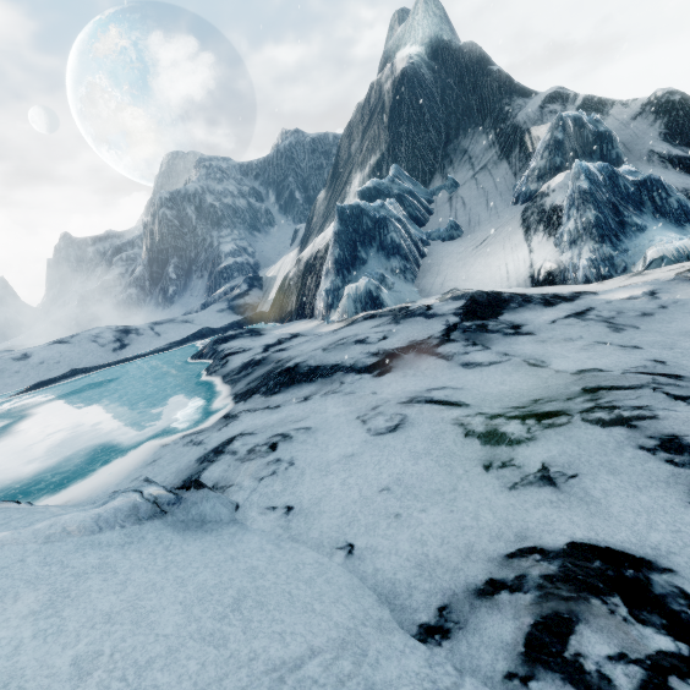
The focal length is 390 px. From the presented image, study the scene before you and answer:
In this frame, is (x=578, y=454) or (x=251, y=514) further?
(x=251, y=514)

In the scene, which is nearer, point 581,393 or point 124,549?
point 124,549

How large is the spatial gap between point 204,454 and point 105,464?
375 cm

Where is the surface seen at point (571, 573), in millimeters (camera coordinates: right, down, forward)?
(1772, 1782, 3232)

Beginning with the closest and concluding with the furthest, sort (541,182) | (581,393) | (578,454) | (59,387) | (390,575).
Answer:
(390,575)
(578,454)
(581,393)
(59,387)
(541,182)

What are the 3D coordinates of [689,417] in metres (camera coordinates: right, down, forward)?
(4.03, 0.84, 4.81)

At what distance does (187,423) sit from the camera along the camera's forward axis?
11.9 m

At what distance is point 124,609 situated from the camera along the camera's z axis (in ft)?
10.7

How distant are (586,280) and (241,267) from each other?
148 feet

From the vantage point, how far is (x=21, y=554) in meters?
4.22

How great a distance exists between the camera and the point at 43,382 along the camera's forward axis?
25.7m

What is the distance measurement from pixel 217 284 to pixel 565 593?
55619 millimetres

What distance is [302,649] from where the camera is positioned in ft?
9.39

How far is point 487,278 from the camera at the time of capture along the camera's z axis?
72.9 feet

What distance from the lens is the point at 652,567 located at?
126 inches

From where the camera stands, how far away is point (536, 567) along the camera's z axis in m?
3.41

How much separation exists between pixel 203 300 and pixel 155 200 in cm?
2825

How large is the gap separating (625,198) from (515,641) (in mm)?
23838

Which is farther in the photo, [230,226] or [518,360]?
[230,226]

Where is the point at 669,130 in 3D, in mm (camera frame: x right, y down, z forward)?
(22481, -14969, 27541)

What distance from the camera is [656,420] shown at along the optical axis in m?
4.90

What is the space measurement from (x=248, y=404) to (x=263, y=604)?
8.36 m

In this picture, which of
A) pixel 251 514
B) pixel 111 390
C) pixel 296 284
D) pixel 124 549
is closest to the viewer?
pixel 124 549
